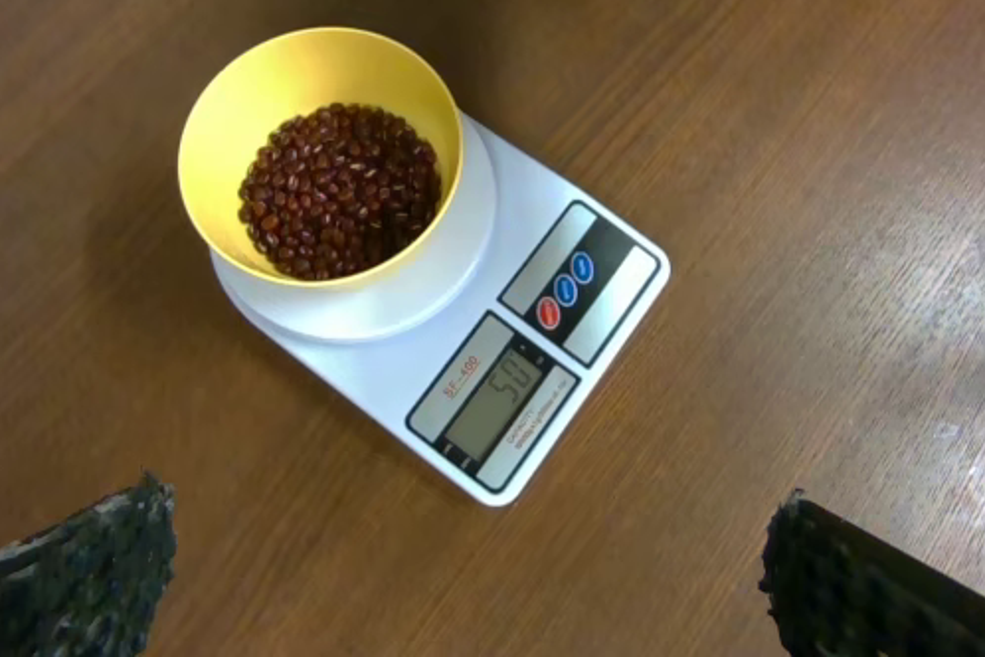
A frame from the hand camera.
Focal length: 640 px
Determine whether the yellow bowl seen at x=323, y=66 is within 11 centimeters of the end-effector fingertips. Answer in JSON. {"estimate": false}
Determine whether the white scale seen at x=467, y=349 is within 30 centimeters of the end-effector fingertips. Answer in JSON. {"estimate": true}
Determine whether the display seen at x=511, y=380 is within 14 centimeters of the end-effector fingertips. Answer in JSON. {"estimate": false}
